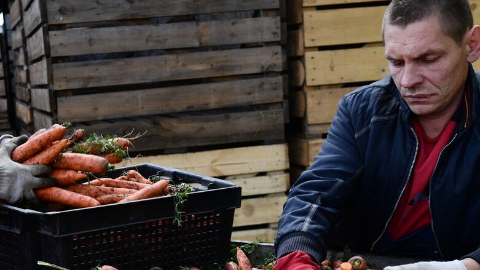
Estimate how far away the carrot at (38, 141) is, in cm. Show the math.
Opposite edges: (11, 159), (63, 126)
Real size ≈ 32.1 cm
Size in pixels = sqrt((63 - 11)^2 + (159 - 126)^2) = 62 px
Focal length ≈ 690 px
Distance = focal length * real size / size in pixels = 690 * 32.1 / 62 = 357.2 cm
